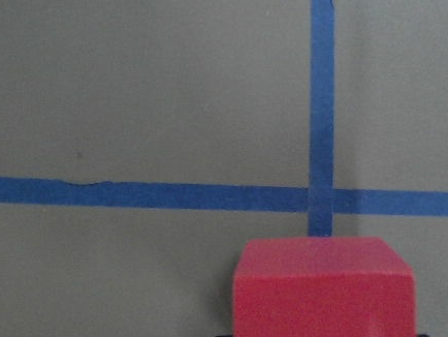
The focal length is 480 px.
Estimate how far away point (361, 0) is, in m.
0.202
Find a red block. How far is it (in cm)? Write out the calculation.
Pixel: (310, 290)
Endpoints: (233, 290), (414, 290)
Span in the image = 414 - 233 = 181 px
Physical span ≈ 5.2 cm
Depth = focal length · physical span / span in the image = 480 · 5.2 / 181 = 13.8 cm
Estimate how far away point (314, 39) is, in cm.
20.0
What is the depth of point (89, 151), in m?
0.192
